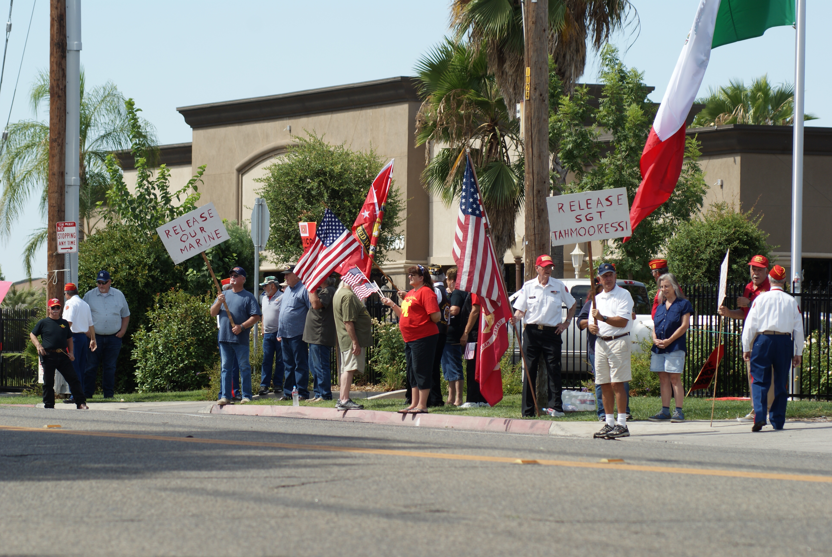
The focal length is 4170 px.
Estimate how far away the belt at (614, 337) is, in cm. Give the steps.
Opposite edges: (598, 338), (630, 334)
Physical span ≈ 33.1 cm
Apparent span = sqrt((630 - 598)^2 + (338 - 334)^2) = 32 px
Distance from the camera = focal length * physical span / apparent span = 4170 * 33.1 / 32 = 4313.3 cm
